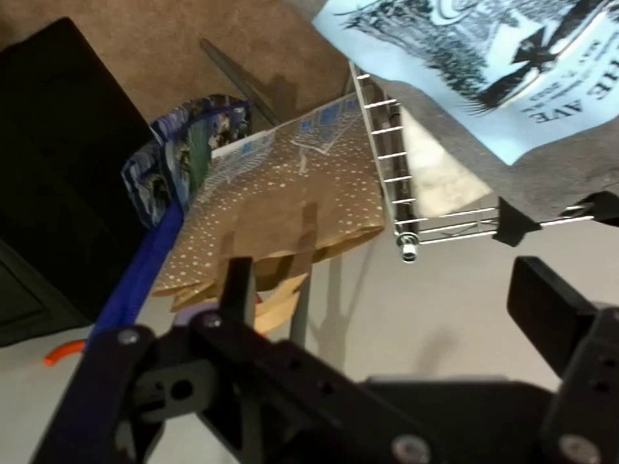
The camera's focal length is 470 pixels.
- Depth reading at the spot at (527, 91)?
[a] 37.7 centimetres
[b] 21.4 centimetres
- a
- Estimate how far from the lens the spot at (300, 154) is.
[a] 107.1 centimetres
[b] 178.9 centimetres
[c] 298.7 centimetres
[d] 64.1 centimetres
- d
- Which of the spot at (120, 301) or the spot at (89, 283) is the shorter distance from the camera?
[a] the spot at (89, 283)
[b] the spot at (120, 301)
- b
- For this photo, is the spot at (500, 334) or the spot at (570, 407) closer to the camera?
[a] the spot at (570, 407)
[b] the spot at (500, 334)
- a
